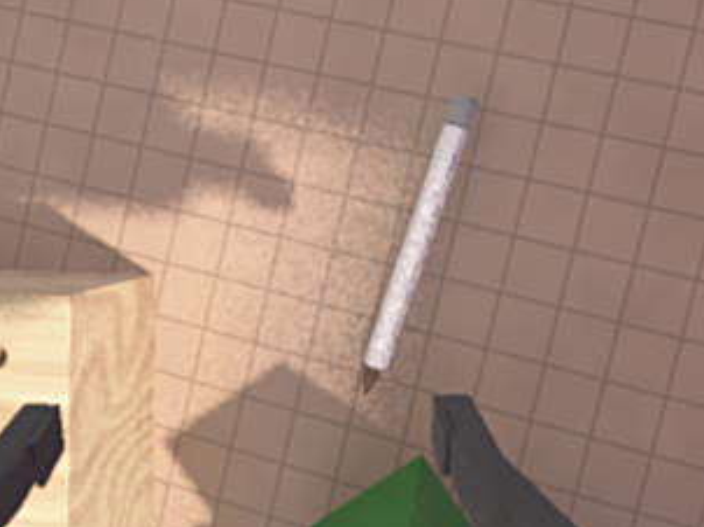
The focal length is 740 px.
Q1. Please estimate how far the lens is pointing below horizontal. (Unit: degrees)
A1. 80

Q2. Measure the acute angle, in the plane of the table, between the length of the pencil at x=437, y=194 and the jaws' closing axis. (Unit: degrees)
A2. 70

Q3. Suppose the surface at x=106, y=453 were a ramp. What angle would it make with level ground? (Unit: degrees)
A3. 90

